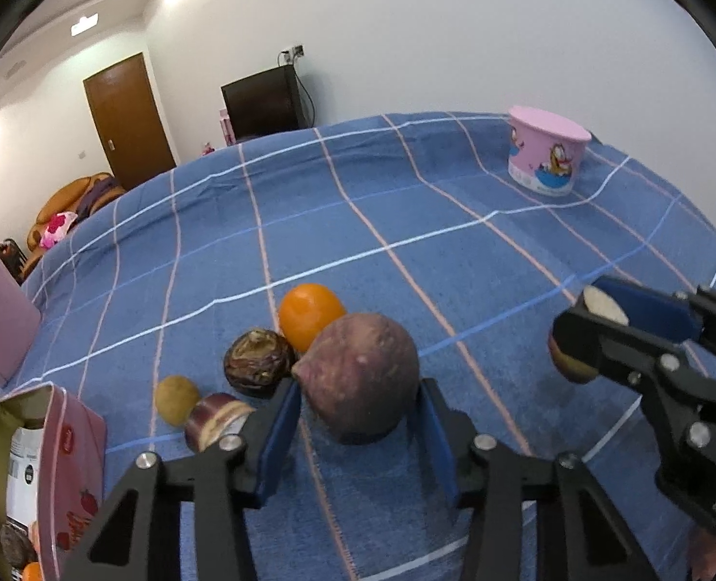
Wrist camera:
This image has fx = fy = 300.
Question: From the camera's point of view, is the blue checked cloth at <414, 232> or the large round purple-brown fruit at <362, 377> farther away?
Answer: The blue checked cloth

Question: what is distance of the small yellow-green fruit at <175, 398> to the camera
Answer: 11.9 cm

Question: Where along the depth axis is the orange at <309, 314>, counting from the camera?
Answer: 14.1 cm

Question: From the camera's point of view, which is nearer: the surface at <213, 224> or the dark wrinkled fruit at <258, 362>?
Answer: The dark wrinkled fruit at <258, 362>

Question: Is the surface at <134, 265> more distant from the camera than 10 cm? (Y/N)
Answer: Y

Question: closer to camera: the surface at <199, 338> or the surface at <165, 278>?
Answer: The surface at <199, 338>

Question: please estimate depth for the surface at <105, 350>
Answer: 17.3 cm

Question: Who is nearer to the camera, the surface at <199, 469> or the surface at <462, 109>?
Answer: The surface at <199, 469>

